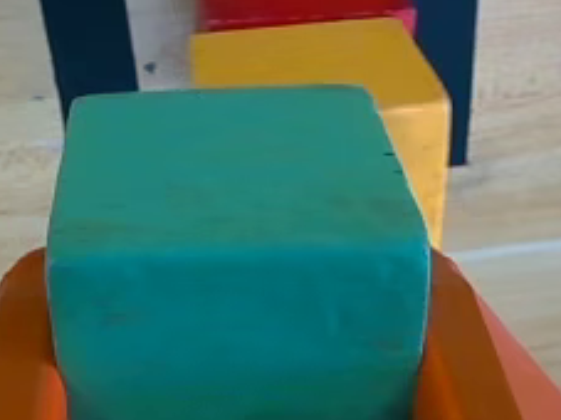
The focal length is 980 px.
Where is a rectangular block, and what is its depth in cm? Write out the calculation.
Pixel: (240, 240)
Edges: (51, 307), (429, 295)
Apparent size = sqrt((429 - 51)**2 + (307 - 295)**2) = 378 px
Real size ~ 4.1 cm
Depth = focal length * real size / apparent size = 980 * 4.1 / 378 = 10.6 cm
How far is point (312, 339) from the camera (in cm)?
10.8
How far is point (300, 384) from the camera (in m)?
0.111
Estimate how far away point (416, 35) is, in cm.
23.2
